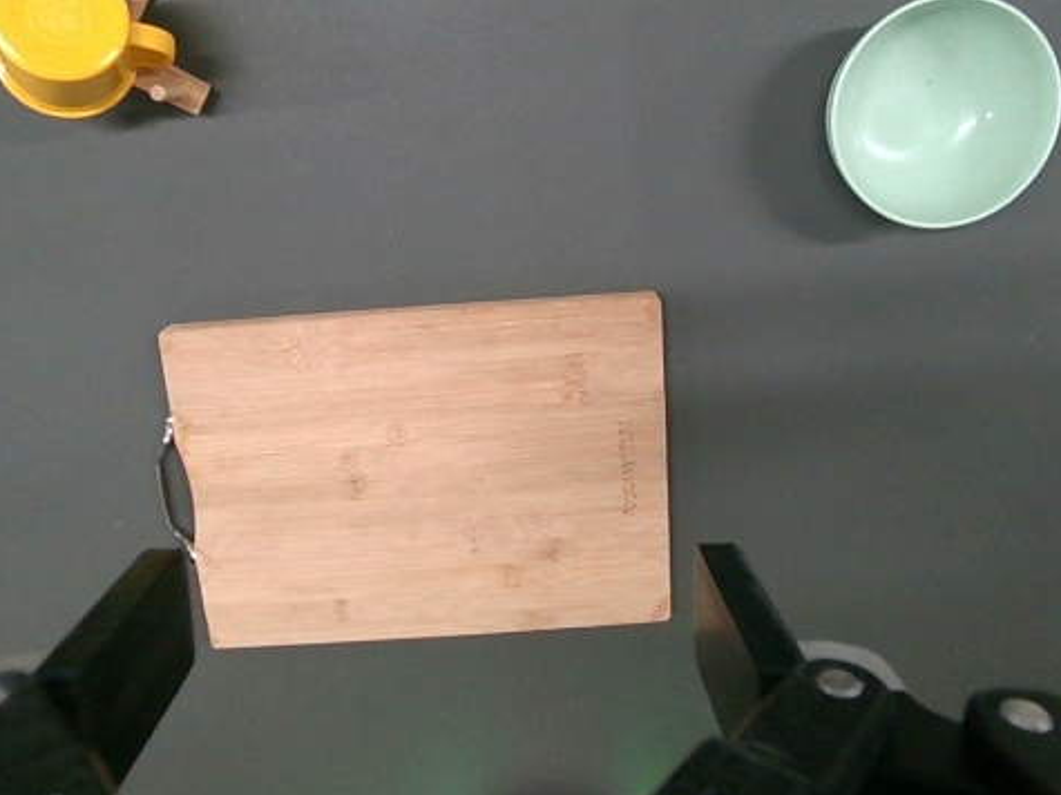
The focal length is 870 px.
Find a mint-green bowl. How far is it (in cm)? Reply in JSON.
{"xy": [945, 110], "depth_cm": 54.1}
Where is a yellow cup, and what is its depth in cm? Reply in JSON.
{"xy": [61, 32], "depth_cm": 44.1}
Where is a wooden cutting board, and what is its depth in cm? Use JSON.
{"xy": [414, 467], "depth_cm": 58.8}
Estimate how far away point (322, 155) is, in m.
0.558
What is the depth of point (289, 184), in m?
0.562
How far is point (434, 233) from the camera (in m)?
0.568
